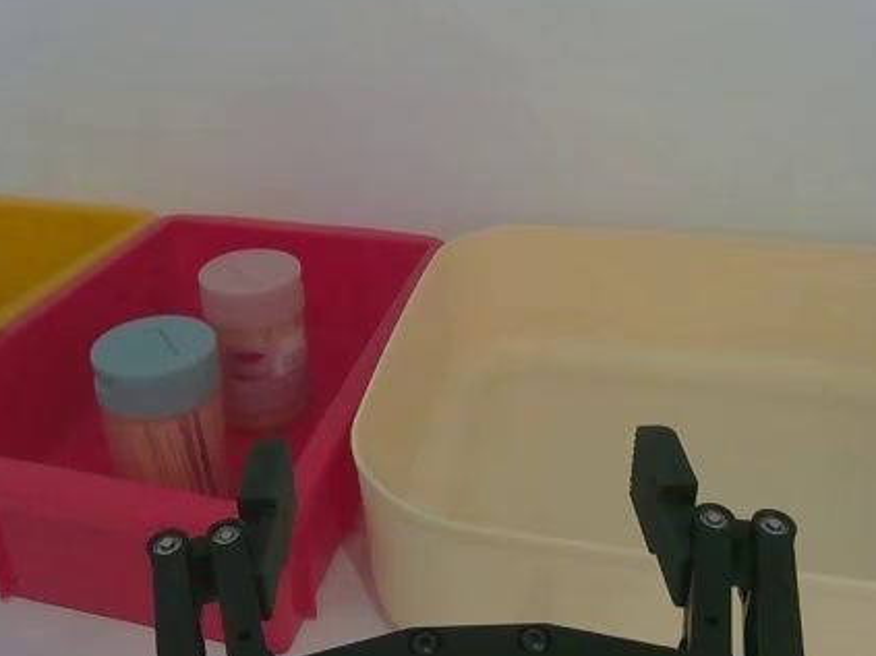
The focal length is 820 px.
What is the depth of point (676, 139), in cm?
43.1
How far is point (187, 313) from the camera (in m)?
0.461
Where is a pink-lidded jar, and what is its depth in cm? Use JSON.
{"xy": [251, 288], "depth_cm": 35.0}
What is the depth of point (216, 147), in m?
0.512
